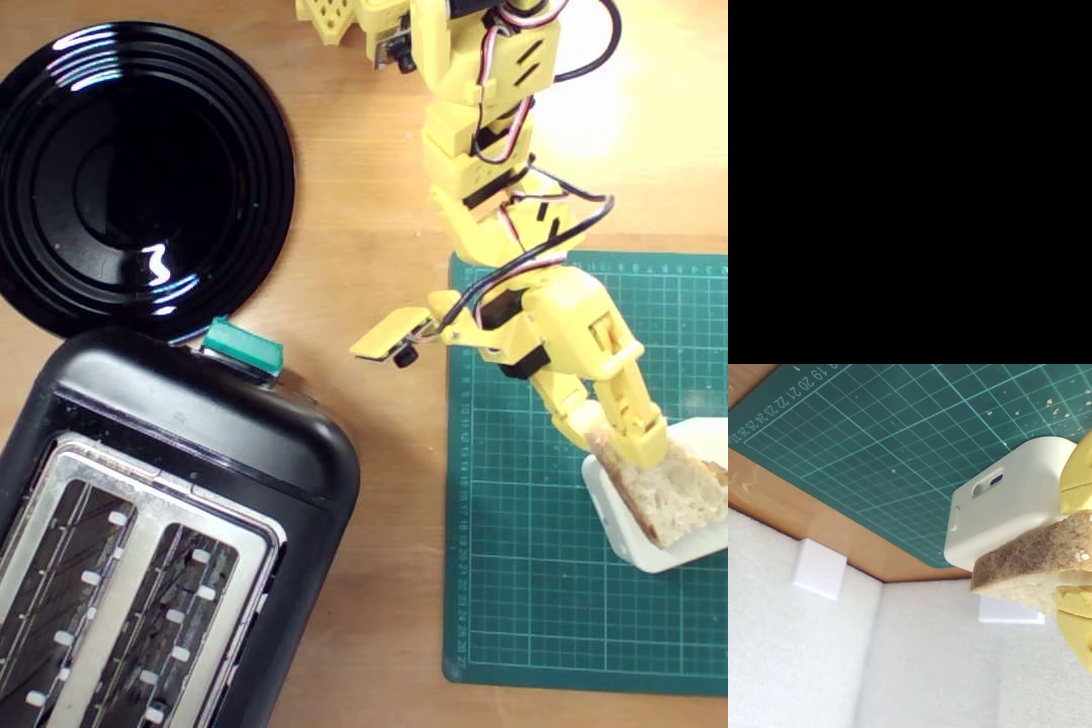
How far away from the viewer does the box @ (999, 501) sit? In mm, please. Approximately 257 millimeters.
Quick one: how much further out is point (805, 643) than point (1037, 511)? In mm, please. Approximately 240 millimeters.
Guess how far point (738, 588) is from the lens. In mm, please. Approximately 415 millimeters.
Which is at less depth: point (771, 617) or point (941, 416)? Point (941, 416).
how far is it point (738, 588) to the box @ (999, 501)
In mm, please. Approximately 309 millimeters.
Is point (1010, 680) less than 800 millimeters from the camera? Yep.
